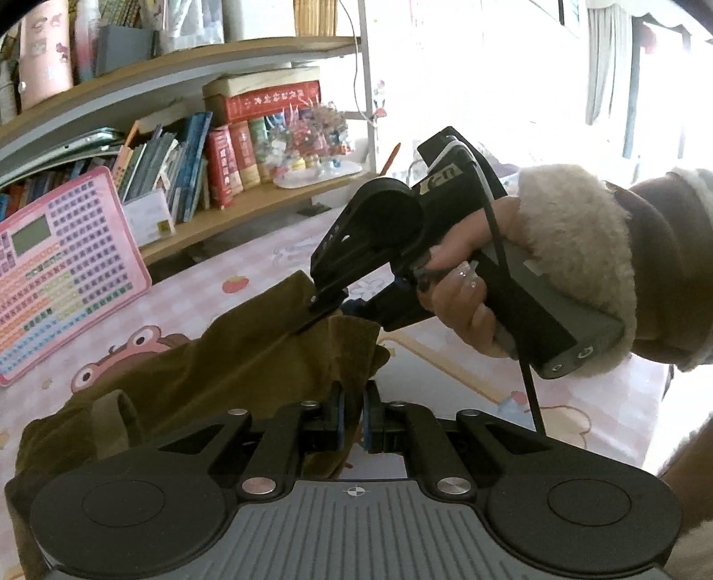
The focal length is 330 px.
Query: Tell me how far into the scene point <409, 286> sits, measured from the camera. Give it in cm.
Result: 24.0 cm or so.
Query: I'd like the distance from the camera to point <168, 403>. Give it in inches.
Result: That's 9.8 in.
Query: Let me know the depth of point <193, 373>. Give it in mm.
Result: Around 263 mm.
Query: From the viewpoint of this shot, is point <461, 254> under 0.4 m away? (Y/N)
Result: Y
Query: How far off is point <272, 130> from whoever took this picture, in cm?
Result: About 52.5 cm from the camera.
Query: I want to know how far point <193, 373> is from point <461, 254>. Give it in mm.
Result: approx 235 mm
